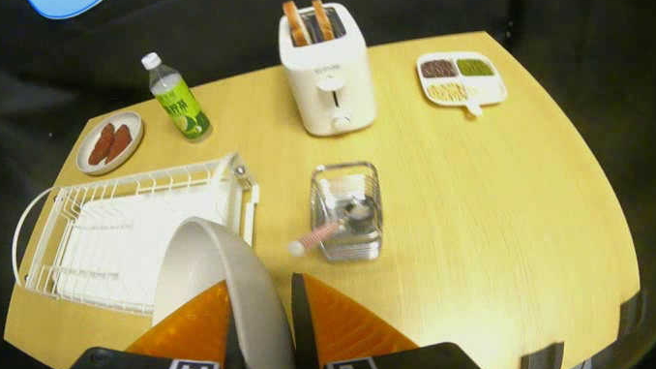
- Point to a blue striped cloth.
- I can't tell, because I don't see any blue striped cloth.
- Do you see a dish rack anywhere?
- yep
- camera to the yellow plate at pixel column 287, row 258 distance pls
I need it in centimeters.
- I don't see the yellow plate anywhere in the frame.
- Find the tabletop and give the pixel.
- column 497, row 229
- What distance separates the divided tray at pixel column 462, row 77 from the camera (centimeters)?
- ~53.1 centimetres
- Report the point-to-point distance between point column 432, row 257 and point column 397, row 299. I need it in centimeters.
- ~7.2 centimetres
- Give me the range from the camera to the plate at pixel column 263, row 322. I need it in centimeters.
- ~10.6 centimetres
